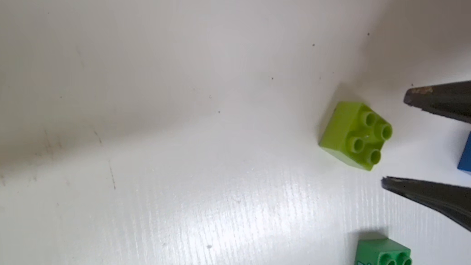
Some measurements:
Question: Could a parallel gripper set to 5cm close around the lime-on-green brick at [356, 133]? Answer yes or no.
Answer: yes

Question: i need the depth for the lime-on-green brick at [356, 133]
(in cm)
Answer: Estimated at 18.9cm.

